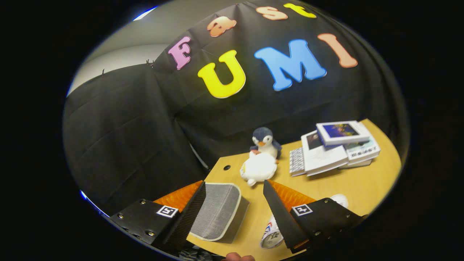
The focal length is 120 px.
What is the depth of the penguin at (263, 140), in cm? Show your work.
Actual span ~ 15.6 cm
Endpoints: (252, 137), (281, 146)
Span in the image = sqrt((281 - 252)**2 + (146 - 137)**2) = 30 px
Depth = focal length * actual span / span in the image = 120 * 15.6 / 30 = 62.4 cm
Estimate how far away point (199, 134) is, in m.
1.052
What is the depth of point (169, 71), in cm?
83.5
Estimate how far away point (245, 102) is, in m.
0.732
